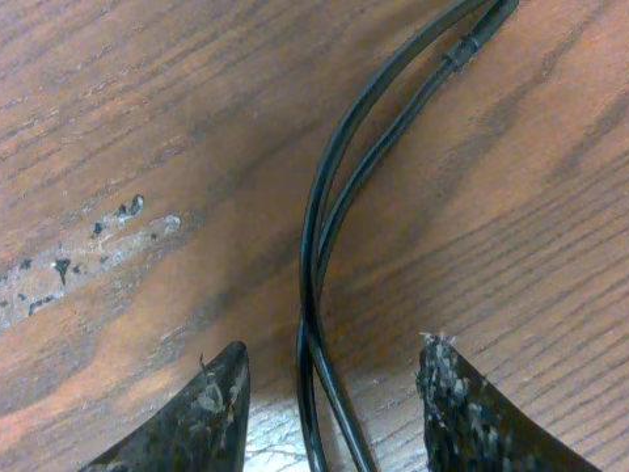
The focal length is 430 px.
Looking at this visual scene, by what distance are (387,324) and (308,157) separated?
5.4cm

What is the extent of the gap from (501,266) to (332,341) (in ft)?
0.176

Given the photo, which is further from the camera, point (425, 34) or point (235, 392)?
point (425, 34)

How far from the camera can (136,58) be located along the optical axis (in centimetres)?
13.5

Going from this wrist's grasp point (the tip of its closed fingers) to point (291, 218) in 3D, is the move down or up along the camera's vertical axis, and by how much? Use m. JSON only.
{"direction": "up", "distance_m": 0.040}

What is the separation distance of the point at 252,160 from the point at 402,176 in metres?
0.046

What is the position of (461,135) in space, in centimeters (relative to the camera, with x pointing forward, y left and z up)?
(12.6, -4.4, 3.0)

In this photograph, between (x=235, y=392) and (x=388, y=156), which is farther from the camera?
(x=388, y=156)

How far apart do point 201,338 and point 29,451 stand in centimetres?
6.0

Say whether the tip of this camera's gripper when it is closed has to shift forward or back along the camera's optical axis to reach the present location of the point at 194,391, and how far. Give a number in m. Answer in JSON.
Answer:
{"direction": "back", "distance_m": 0.019}

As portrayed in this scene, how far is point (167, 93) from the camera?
133 millimetres

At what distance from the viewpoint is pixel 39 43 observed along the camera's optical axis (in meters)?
0.137

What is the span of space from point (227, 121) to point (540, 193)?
96 millimetres

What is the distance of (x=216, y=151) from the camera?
5.13 inches

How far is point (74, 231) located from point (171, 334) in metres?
0.044

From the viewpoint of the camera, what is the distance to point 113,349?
127mm

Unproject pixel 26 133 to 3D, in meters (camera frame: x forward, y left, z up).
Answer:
(0.135, 0.090, 0.032)

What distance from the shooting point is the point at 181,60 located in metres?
0.134

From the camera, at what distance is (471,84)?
0.416 ft

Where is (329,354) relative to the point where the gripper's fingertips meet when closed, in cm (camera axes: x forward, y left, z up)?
(2.8, -0.2, 0.0)

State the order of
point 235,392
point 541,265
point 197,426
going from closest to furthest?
point 197,426, point 235,392, point 541,265

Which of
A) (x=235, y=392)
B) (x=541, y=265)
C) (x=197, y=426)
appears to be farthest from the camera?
(x=541, y=265)

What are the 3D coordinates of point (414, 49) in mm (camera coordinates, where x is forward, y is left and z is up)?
(129, -31, 57)

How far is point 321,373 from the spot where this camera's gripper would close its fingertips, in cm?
2.7

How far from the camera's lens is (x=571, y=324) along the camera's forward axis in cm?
11.9

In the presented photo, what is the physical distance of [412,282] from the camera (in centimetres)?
12.3

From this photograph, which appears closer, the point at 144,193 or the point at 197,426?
the point at 197,426
